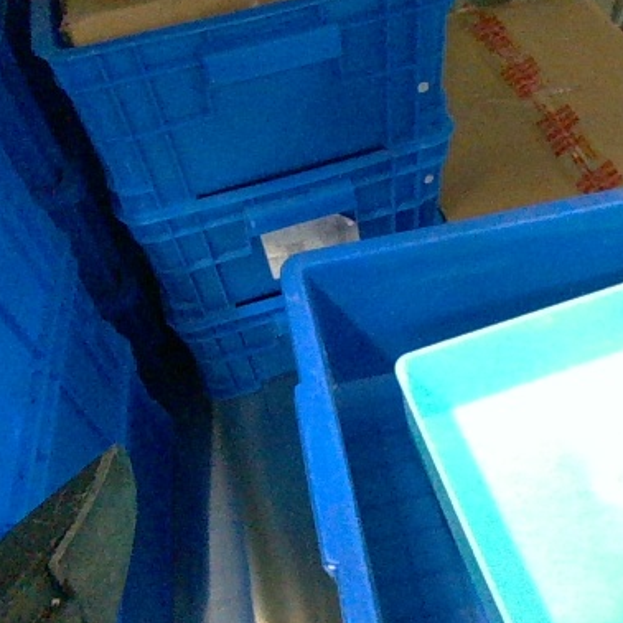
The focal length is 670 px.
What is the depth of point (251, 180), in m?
0.593
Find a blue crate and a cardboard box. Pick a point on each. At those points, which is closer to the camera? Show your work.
Blue crate: pixel (182, 129), depth ≈ 53.5 cm
Cardboard box: pixel (562, 109), depth ≈ 87.8 cm
Depths: 53.5 < 87.8
Answer: blue crate
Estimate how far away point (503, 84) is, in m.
0.912
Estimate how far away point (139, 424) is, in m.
0.683
